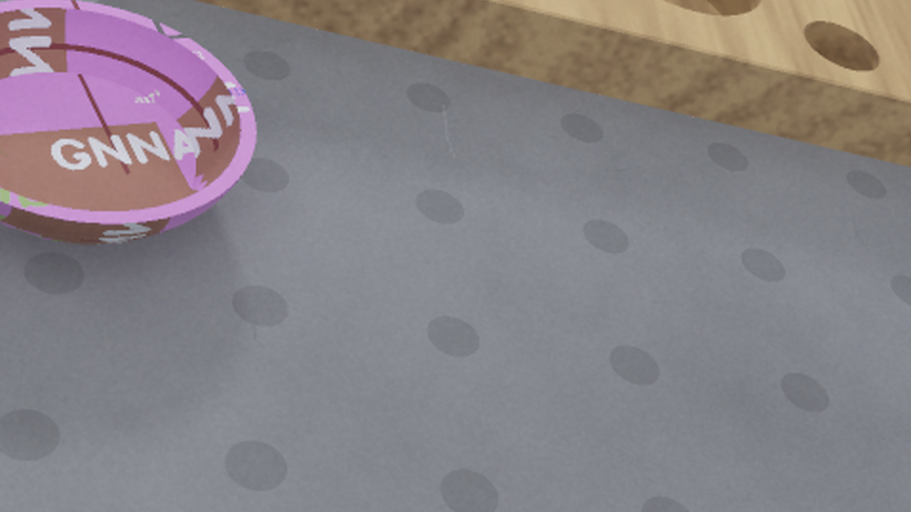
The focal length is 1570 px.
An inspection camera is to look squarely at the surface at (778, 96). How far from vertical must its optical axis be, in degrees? 90
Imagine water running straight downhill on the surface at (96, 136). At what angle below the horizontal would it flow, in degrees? 0
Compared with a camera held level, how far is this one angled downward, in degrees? 40
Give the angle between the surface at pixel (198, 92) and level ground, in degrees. 60
